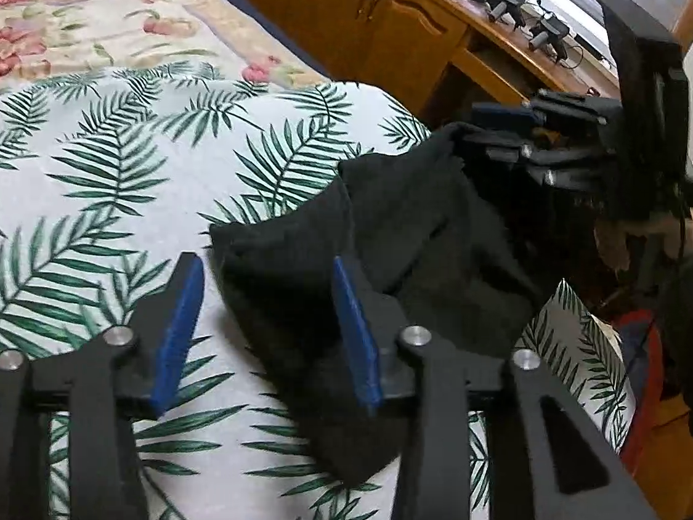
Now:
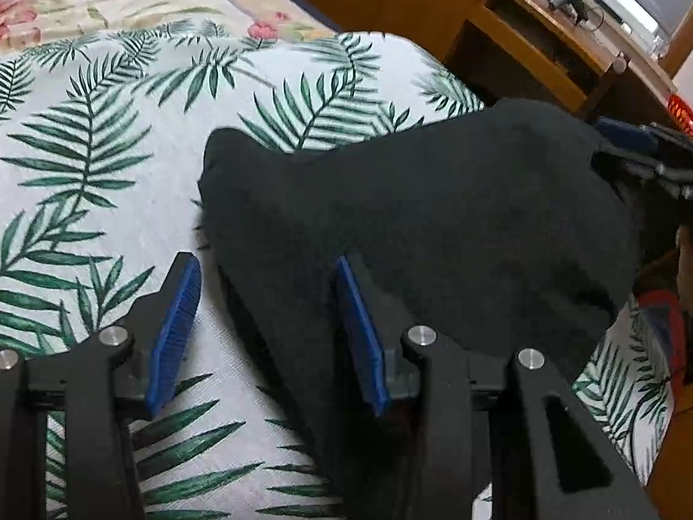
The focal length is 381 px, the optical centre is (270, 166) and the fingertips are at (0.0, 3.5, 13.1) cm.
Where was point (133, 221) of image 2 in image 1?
[154, 226]
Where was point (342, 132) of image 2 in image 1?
[315, 166]
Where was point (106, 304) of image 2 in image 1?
[134, 284]
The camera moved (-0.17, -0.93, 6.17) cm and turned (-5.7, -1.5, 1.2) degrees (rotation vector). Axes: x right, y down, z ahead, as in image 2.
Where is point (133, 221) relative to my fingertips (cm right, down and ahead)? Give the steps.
Match in image 1: (154, 226)
Lens distortion: small
Without the rotation = (154, 226) rotated by (5.7, 1.5, -1.2) degrees = (167, 190)
Disparity in x = 167 - 133 = 34 px
Pixels from centre = 167 - 270 = -103 px
Depth = (focal length · move right - pixels from centre · move ahead) / disparity = (381 · (-0.17) - (-103) · 6.17) / 34 = (-64.77 - (-635.51)) / 34 = 570.74 / 34 = 16.8 cm
Right of the camera ≈ -6.4 cm
Down from the camera ≈ 2.5 cm
Offset = (right, down, depth) - fingertips = (-6.4, 2.5, 16.8) - (0.0, 3.5, 13.1) = (-6.4, -1.0, 3.7) cm
If I closed now, would that point be between the fingertips? no
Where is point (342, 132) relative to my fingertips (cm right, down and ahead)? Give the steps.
Match in image 1: (315, 166)
Lens distortion: small
Without the rotation = (315, 166) rotated by (5.7, 1.5, -1.2) degrees = (325, 127)
Disparity in x = 325 - 342 = -17 px
Pixels from centre = 325 - 270 = 55 px
Depth = (focal length · move right - pixels from centre · move ahead) / disparity = (381 · (-0.17) - 55 · 6.17) / (-17) = (-64.77 - 339.35) / (-17) = -404.12 / (-17) = 23.8 cm
Right of the camera = (x - centre x) · depth / focal length = (342 - 270) · 23.8 / 381 = 4.5 cm
Down from the camera = (y - centre y) · depth / focal length = (132 - 166) · 23.8 / 381 = -2.1 cm
Offset = (right, down, depth) - fingertips = (4.5, -2.1, 23.8) - (0.0, 3.5, 13.1) = (4.5, -5.6, 10.7) cm
If I closed now, would that point be between the fingertips? no
